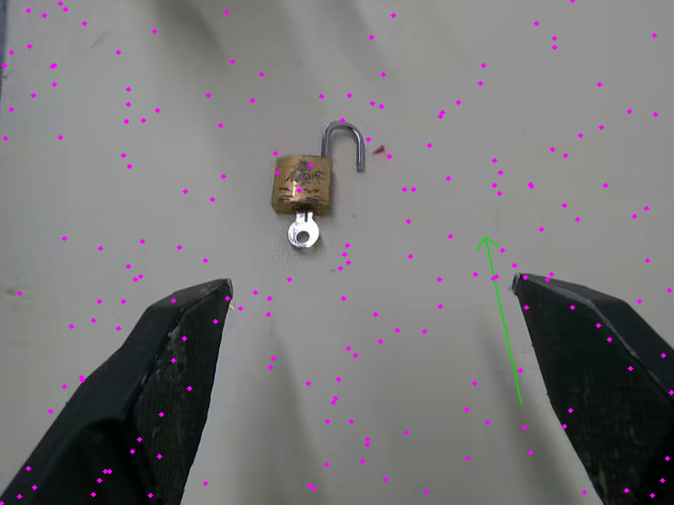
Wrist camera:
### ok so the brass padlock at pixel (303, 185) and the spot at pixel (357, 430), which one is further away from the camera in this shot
brass padlock at pixel (303, 185)

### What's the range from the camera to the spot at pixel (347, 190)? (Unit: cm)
17.5

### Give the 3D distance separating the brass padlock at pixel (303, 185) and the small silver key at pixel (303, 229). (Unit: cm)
1.7

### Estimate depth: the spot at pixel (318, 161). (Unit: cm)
16.8

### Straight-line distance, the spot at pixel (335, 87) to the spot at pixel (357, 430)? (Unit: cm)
15.0

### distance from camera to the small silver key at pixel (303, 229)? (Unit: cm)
16.5

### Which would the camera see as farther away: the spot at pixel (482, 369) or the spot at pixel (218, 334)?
spot at pixel (482, 369)

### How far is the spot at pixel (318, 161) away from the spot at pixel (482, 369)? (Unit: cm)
10.0

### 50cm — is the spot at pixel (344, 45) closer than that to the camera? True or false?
True.

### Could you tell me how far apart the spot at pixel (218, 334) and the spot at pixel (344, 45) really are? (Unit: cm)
17.0

